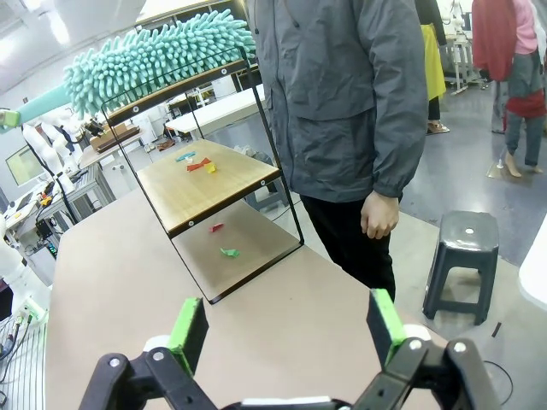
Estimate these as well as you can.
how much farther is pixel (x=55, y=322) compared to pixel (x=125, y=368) 0.483 meters
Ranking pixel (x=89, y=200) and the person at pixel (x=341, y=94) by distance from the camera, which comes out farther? pixel (x=89, y=200)
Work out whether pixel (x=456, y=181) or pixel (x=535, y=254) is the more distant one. pixel (x=456, y=181)
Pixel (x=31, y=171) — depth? 2.590 meters
